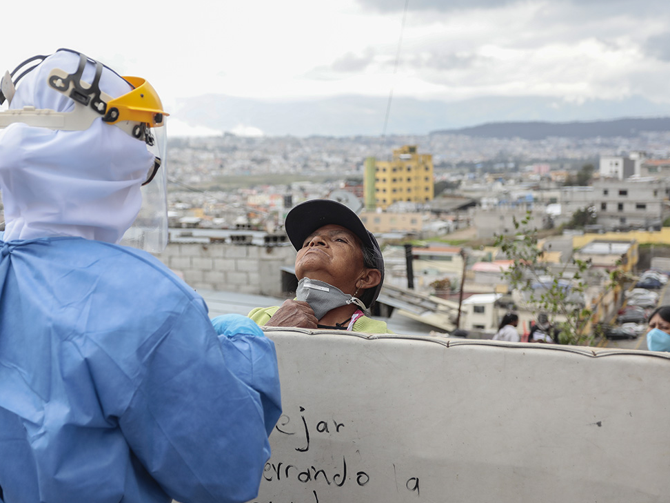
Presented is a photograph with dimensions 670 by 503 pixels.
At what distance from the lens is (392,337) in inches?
84.6

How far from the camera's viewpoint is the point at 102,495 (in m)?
1.30

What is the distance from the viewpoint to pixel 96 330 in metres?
1.27

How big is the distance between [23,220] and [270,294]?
15319 mm

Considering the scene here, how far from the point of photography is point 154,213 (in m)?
1.75

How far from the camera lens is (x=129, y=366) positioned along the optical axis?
1262mm

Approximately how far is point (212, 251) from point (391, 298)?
455 cm

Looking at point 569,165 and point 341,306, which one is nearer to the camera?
point 341,306

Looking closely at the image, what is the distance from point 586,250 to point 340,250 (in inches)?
1355

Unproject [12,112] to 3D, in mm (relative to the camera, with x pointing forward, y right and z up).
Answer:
(1371, -646, 277)

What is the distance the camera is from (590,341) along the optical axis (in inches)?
414

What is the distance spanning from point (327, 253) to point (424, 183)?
5769 centimetres

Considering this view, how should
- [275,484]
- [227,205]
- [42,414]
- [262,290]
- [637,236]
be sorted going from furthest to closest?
[637,236], [227,205], [262,290], [275,484], [42,414]

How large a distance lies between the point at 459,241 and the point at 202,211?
62.2 feet

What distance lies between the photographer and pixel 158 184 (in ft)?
5.72

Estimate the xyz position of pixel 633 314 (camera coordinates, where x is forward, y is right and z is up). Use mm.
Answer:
(36244, 15288, -3213)

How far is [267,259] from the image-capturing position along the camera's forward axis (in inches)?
653

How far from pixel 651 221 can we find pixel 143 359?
4842 centimetres

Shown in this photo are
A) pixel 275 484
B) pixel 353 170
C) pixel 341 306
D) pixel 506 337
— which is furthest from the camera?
pixel 353 170

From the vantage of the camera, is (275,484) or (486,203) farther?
(486,203)

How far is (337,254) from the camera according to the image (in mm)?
2727

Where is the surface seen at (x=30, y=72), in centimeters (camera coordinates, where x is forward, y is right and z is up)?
(144, -64, 38)

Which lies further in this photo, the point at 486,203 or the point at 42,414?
the point at 486,203
